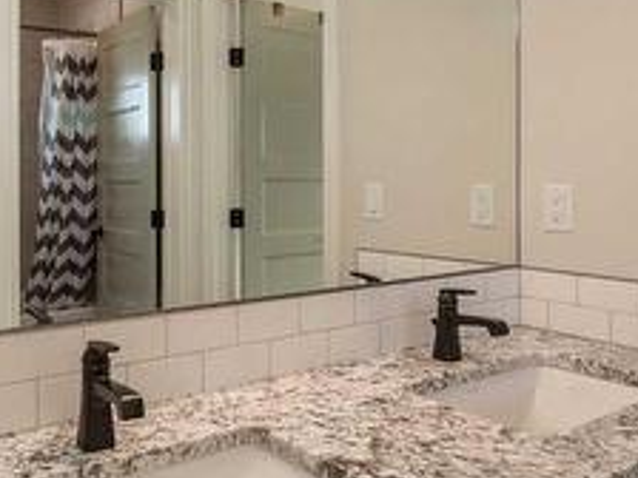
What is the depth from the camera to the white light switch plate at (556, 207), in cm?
152.4
